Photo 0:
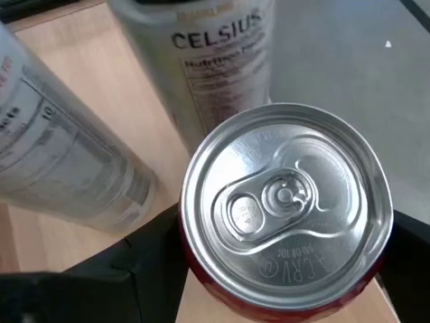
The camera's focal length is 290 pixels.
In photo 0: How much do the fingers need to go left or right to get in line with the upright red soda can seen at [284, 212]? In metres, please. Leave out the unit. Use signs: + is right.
-0.003
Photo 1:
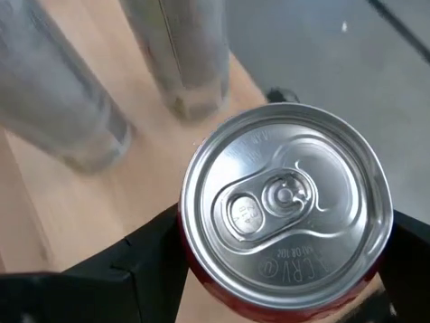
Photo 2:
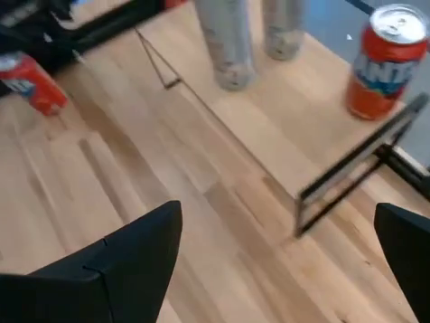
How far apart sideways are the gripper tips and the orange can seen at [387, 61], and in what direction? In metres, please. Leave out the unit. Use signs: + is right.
0.112
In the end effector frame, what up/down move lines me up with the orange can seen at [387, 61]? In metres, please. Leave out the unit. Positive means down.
-0.048
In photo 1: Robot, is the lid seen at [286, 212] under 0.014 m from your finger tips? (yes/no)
no
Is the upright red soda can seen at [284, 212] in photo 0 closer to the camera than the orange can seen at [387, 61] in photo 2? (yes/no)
yes
